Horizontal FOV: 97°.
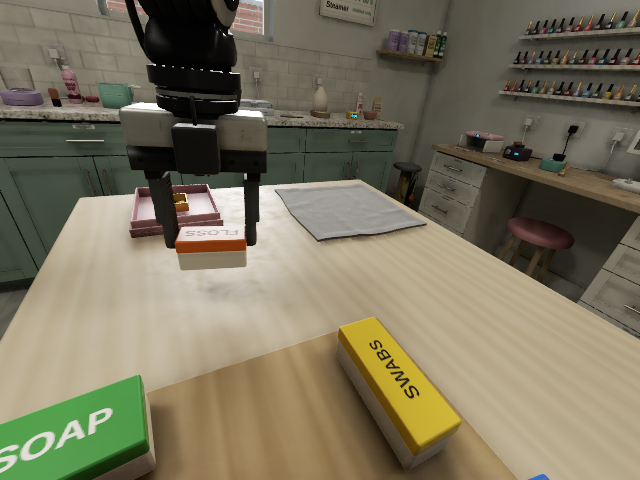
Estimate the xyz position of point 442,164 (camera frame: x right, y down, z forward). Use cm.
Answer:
(81.3, -50.1, 188.2)

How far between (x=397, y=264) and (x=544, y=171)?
4.951 feet

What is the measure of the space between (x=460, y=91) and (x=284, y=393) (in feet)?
8.553

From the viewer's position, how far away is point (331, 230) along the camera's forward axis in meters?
0.498

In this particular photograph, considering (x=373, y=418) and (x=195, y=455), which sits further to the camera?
(x=373, y=418)

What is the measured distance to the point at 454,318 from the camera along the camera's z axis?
337mm

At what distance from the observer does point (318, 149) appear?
69.26 inches

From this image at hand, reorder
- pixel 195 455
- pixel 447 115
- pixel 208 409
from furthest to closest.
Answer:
pixel 447 115, pixel 208 409, pixel 195 455

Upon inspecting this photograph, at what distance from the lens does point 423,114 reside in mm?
2551

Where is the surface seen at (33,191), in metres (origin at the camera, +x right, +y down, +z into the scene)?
(-1.267, -0.214, 1.254)

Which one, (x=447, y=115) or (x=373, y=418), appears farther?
(x=447, y=115)

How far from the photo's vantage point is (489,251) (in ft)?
6.877

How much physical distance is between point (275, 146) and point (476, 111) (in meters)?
1.562

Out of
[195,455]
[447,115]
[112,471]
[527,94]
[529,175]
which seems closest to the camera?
[112,471]

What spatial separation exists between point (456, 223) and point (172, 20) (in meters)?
1.928

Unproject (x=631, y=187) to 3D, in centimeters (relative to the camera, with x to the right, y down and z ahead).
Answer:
(136.0, -22.9, 123.8)

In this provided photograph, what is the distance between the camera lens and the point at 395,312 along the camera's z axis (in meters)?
0.337

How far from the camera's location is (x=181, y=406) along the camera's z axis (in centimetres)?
21.4

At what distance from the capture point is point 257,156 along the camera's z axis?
252 mm

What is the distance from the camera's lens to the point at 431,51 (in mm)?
2147

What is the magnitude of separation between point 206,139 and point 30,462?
214mm

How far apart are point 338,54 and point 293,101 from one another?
17.88 inches
